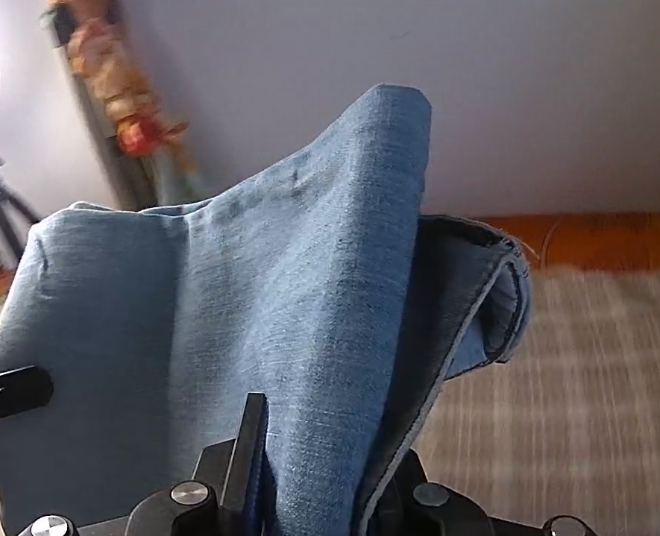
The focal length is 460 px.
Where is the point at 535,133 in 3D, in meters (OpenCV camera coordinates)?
(0.183, -0.119, 0.366)

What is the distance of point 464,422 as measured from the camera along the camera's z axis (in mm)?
269

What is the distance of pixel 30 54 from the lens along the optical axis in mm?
332

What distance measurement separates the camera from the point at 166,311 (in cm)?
18.3

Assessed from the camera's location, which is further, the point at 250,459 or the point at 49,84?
the point at 49,84

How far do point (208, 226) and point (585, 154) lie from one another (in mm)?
350

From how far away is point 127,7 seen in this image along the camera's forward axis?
0.31 m

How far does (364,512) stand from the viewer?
0.08 metres

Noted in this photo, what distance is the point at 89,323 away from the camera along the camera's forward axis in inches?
6.96

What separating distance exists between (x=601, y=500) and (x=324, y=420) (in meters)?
0.22

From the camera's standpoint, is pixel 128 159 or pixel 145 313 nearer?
pixel 145 313

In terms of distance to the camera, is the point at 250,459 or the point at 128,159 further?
the point at 128,159

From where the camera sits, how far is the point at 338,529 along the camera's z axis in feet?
0.26

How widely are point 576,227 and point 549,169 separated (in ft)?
0.19

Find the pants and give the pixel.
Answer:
[267, 306]

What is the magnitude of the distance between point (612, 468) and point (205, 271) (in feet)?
0.83

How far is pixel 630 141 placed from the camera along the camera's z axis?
0.35m

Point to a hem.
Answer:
(502, 291)

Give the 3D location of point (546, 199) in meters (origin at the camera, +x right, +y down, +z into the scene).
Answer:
(0.207, -0.066, 0.399)
